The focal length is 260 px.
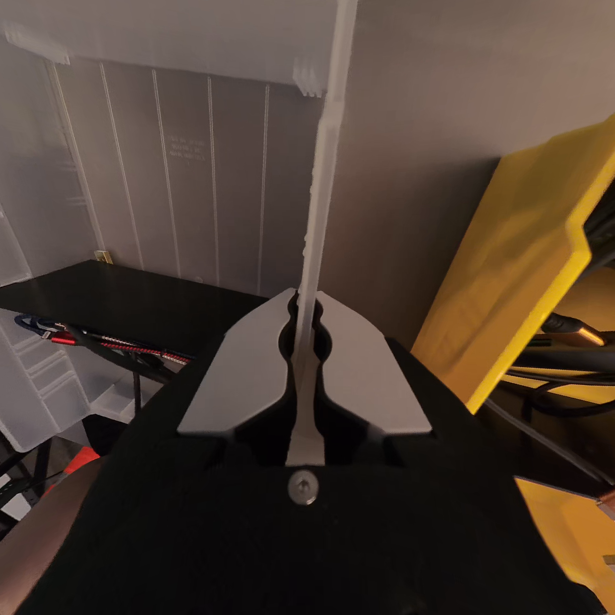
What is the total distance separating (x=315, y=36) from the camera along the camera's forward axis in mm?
111

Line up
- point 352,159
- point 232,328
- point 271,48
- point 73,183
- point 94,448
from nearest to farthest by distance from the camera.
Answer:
point 232,328 < point 271,48 < point 352,159 < point 73,183 < point 94,448

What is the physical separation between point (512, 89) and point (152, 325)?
0.746ft

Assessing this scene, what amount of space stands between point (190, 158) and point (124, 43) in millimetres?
56

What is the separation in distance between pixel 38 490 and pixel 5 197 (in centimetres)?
223.0

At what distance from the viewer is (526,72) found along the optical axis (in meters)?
0.119

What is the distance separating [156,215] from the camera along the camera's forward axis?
0.193 m

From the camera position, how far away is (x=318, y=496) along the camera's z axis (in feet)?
0.163

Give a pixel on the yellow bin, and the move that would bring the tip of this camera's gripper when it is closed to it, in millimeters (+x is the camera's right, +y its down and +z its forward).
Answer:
(519, 266), offset (69, -7, -62)

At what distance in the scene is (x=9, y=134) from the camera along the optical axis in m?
0.152

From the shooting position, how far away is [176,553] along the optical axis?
0.138 ft

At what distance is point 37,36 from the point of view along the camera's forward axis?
0.451ft

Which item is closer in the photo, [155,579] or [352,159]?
[155,579]

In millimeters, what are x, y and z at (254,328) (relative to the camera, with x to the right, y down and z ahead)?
(-21, 8, 100)

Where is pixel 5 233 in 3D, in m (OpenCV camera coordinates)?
(-0.189, -0.047, 0.162)

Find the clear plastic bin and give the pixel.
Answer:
[186,150]

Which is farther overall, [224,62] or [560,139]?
[224,62]

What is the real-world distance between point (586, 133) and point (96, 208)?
276mm

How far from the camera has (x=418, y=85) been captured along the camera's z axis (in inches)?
5.07
